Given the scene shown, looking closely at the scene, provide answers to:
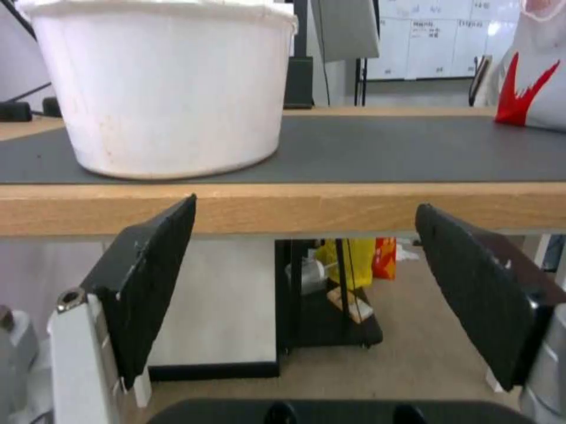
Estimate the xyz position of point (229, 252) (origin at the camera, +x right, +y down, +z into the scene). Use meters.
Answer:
(-0.180, 0.100, 0.974)

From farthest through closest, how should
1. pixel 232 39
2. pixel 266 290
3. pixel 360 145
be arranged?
pixel 266 290 → pixel 360 145 → pixel 232 39

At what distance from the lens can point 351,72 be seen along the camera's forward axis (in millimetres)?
2807

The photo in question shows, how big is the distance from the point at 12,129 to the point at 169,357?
0.812m

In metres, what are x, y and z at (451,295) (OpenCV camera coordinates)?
(0.061, 0.022, 0.103)

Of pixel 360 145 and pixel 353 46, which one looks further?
pixel 353 46

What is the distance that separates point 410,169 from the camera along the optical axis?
25.4 cm

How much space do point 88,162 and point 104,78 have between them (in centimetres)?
6.0

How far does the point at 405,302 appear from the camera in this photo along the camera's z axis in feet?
4.728

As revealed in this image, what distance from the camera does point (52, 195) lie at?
200mm

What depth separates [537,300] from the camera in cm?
7.2

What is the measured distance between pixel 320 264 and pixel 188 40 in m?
1.279

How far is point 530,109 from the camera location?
17.48 inches

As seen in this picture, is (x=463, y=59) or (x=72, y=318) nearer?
(x=72, y=318)

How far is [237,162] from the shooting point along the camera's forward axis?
0.795ft

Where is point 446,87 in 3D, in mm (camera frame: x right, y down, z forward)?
(1656, -954, 2874)

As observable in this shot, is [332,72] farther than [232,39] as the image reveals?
Yes

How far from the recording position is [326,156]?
0.291m

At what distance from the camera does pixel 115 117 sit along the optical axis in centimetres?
19.5

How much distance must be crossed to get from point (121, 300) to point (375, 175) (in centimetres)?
20.4

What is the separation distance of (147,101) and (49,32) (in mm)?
66

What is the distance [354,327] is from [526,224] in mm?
1056

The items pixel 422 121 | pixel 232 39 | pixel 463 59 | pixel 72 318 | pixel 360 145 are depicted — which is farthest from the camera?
pixel 463 59
